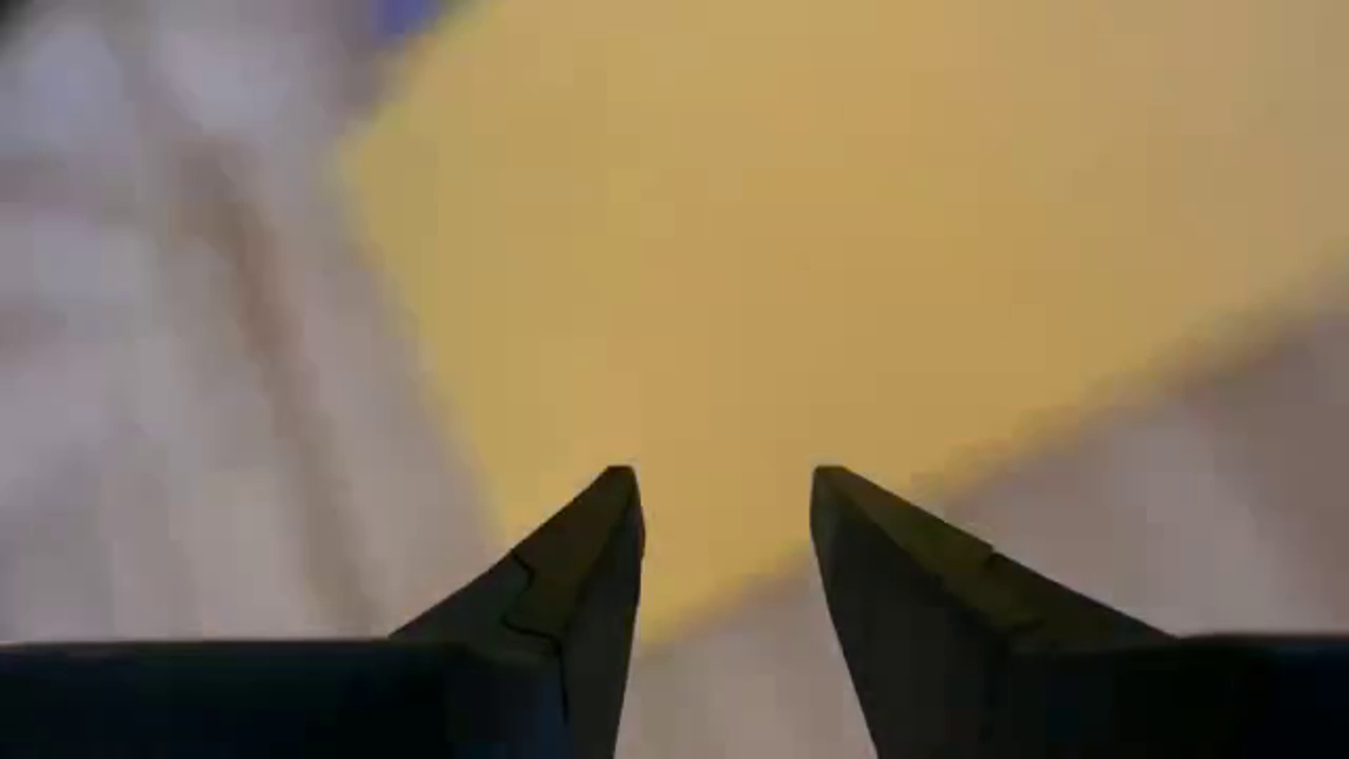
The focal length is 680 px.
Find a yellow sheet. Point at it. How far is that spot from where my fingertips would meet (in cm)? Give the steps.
Where the fingertips would meet: at (741, 498), depth ~ 10.9 cm
Yellow sheet: at (785, 235), depth ~ 20.7 cm
Forward = object depth - fingertip depth = 20.7 - 10.9 = 9.8 cm
Right of the fingertips ~ 2.3 cm
Down from the fingertips ~ -6.3 cm
Distance = sqrt(forward**2 + right**2 + down**2) = sqrt(9.8**2 + 2.3**2 + (-6.3)**2) = 11.9 cm
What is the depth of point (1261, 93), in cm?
16.1
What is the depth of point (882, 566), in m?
0.079
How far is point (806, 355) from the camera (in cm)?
20.3
